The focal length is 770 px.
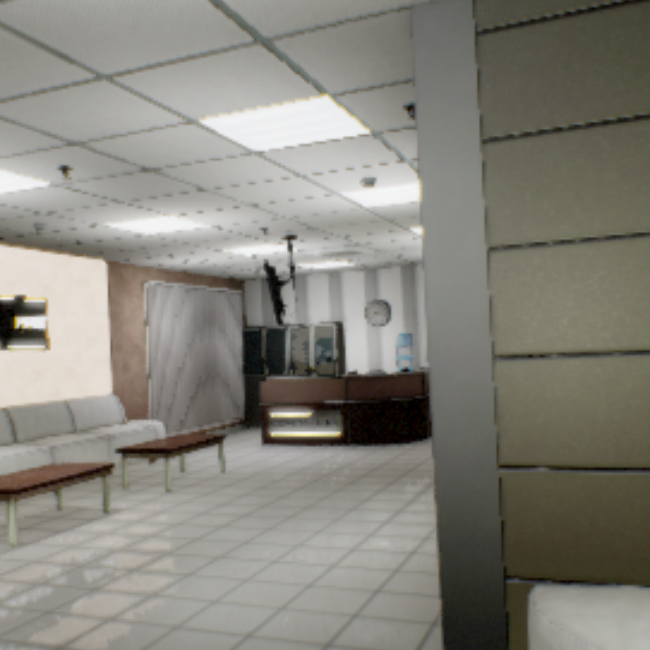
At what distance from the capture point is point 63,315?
11.4 meters

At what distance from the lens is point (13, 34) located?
3678mm

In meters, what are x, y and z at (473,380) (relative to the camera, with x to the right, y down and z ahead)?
(0.67, 0.26, 3.57)

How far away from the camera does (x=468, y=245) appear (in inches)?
141

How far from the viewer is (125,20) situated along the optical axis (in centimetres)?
362

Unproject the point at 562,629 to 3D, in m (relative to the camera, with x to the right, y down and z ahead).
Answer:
(0.90, 1.17, 2.98)

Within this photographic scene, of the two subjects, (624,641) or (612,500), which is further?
(612,500)

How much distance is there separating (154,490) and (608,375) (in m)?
7.21

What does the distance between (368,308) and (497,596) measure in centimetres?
1281

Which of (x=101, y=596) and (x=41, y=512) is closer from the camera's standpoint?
(x=101, y=596)

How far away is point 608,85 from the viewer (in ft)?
11.2

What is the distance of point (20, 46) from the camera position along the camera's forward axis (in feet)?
12.5

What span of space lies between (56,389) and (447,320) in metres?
8.82

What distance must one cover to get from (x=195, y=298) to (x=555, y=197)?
1195 cm

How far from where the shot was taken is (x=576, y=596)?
3215 mm

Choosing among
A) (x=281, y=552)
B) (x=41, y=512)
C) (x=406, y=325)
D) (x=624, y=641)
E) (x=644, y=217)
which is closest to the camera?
(x=624, y=641)

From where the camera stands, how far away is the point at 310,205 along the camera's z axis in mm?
8606

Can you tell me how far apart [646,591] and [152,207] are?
635 centimetres

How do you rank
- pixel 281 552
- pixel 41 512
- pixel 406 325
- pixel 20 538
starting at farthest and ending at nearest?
pixel 406 325, pixel 41 512, pixel 20 538, pixel 281 552

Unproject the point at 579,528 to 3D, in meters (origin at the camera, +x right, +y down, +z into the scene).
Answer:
(1.11, 0.90, 3.44)

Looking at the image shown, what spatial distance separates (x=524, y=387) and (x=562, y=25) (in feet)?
5.30

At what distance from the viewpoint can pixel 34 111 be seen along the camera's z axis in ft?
15.8

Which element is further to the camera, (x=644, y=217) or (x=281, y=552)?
(x=281, y=552)
